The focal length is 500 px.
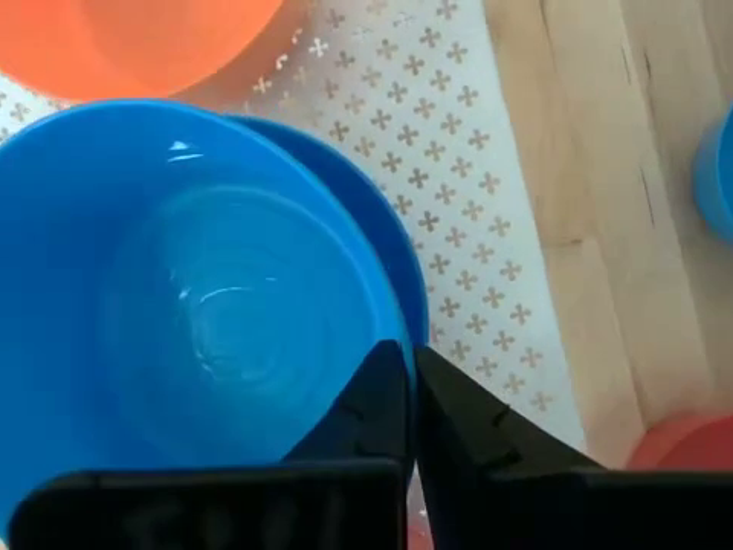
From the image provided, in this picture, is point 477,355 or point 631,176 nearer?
point 477,355

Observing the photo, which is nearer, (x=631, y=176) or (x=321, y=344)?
(x=321, y=344)

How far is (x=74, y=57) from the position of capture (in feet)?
0.53

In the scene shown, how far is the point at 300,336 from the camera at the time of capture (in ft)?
0.45

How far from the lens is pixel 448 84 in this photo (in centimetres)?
17.7

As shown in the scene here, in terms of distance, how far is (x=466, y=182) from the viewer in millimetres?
177

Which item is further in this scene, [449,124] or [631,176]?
[631,176]

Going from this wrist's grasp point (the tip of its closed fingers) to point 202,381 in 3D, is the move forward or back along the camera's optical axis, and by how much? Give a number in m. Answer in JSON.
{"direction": "forward", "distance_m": 0.033}

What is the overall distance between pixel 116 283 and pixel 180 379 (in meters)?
0.03

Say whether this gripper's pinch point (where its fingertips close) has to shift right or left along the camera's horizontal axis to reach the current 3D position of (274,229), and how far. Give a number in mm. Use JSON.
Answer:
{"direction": "left", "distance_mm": 35}

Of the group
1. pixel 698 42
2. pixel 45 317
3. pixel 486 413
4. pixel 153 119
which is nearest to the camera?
pixel 486 413

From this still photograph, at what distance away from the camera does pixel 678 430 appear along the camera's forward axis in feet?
0.89

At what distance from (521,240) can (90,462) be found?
0.15m

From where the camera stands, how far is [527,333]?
0.579 feet

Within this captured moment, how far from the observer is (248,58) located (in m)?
0.15

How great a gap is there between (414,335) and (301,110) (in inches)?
3.97

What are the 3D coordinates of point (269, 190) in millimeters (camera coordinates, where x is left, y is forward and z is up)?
(26, 131, 22)

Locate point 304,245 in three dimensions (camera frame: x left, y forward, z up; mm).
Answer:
(17, 132, 8)

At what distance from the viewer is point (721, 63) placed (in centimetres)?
29.4

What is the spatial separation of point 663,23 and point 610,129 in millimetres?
70

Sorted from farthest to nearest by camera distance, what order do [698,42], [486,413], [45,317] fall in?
[698,42]
[45,317]
[486,413]

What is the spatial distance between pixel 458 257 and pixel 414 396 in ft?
0.32

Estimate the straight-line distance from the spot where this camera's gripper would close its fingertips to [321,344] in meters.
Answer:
0.03

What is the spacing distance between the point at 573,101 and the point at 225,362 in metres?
0.27

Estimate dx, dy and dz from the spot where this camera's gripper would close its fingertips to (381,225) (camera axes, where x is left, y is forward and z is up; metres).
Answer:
(0.007, 0.021, 0.033)

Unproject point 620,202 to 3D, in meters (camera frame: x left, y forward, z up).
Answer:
(-0.155, 0.301, 0.044)

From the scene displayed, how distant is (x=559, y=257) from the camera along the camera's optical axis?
1.000 feet
